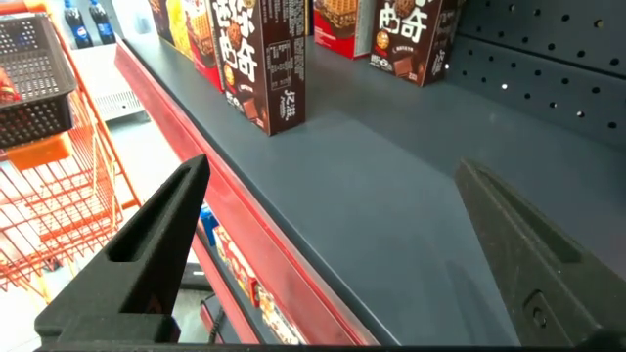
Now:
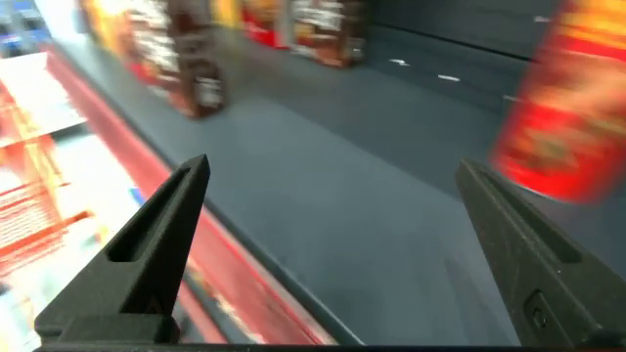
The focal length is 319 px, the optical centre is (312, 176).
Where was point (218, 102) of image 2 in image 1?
[293, 115]
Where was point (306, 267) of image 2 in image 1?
[404, 324]
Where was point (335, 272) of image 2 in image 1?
[439, 334]
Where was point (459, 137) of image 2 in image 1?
[569, 174]
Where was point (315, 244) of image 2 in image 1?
[412, 295]
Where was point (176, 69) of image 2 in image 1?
[252, 79]
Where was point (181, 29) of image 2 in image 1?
[266, 38]
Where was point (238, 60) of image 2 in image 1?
[306, 68]
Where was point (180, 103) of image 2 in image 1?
[253, 114]
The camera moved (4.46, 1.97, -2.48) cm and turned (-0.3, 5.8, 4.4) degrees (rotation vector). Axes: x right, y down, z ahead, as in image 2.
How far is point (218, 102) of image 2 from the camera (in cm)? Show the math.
Same point in image 1: (293, 115)
Lens distortion: small
Corrected for the turn = (293, 115) rotated by (0.3, -5.8, -4.4) degrees = (256, 115)
Shift in x = 256 − 218 = 38 px
Pixels from centre = 256 − 312 = -56 px
Depth = (focal length × move right − pixels from centre × move ahead) ÷ shift = (319 × 4.46 − (-56) × (-2.48)) ÷ 38 = (1422.74 − 138.88) ÷ 38 = 1283.86 ÷ 38 = 33.8 cm
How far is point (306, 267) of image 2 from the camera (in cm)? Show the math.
Same point in image 1: (404, 324)
Lens distortion: small
Corrected for the turn = (404, 324) rotated by (0.3, -5.8, -4.4) degrees = (380, 312)
Shift in x = 380 − 306 = 74 px
Pixels from centre = 380 − 312 = 68 px
Depth = (focal length × move right − pixels from centre × move ahead) ÷ shift = (319 × 4.46 − 68 × (-2.48)) ÷ 74 = (1422.74 − (-168.64)) ÷ 74 = 1591.38 ÷ 74 = 21.5 cm
